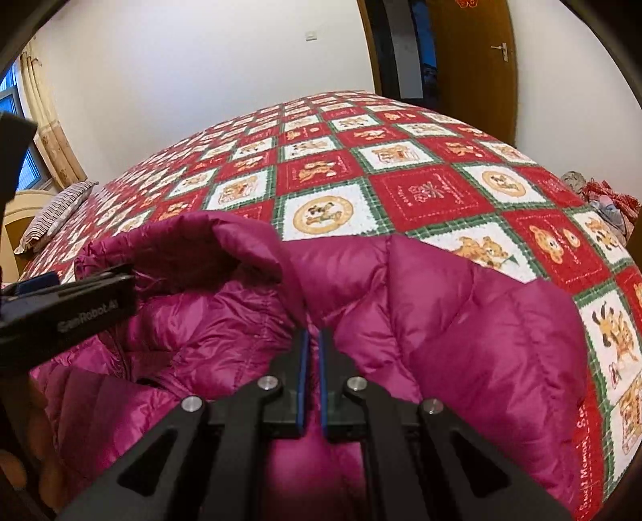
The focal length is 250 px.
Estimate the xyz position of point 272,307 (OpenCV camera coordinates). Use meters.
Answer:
(-0.021, 0.017, 0.122)

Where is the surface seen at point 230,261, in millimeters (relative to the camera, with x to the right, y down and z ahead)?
(-50, -7, 139)

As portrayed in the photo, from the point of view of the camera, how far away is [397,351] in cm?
9.4

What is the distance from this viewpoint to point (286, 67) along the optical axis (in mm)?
1352

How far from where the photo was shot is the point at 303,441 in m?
0.067

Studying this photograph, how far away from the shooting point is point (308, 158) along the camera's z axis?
0.972ft

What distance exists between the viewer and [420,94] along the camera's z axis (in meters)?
2.801

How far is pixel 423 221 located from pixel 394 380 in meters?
0.125

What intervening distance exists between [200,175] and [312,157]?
0.667 feet

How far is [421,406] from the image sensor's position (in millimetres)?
63

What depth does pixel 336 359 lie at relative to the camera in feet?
0.299

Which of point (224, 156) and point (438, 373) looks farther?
point (224, 156)

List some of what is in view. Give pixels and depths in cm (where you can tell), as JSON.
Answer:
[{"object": "striped pillow", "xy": [52, 209]}, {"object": "open hood", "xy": [181, 249], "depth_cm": 13.2}, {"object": "bed", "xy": [421, 192], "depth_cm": 19.4}]

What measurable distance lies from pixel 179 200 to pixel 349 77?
1.930 m

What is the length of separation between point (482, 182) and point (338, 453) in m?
0.250

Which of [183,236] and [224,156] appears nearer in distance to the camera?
[183,236]

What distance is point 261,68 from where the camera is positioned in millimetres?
1323
